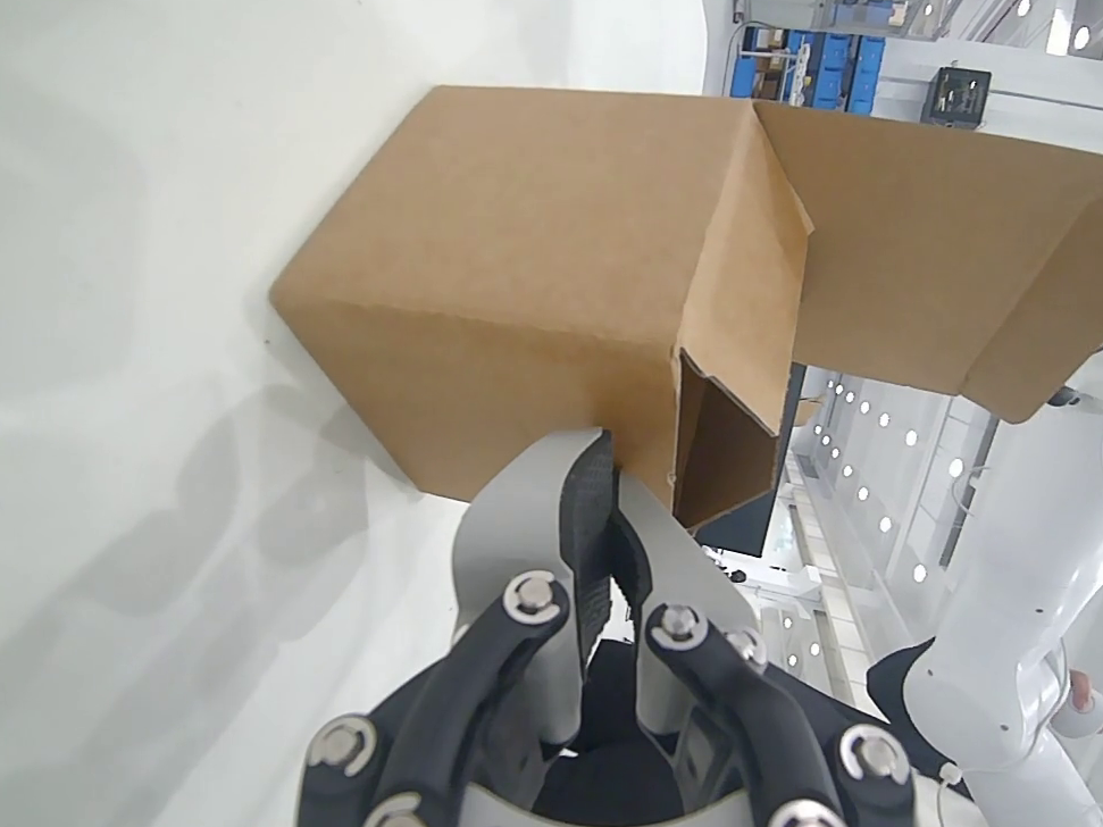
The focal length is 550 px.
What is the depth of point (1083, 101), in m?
5.353
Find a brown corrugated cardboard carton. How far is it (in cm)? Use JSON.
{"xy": [534, 262], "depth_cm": 10.7}
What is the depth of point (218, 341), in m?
0.094
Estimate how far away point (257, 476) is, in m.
0.108
